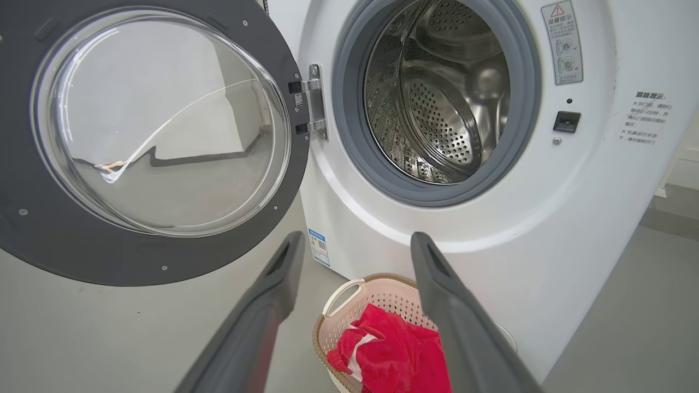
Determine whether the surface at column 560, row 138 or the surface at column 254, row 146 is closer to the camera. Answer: the surface at column 560, row 138
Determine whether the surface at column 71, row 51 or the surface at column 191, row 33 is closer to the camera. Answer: the surface at column 71, row 51
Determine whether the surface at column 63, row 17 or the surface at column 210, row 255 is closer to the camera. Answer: the surface at column 63, row 17
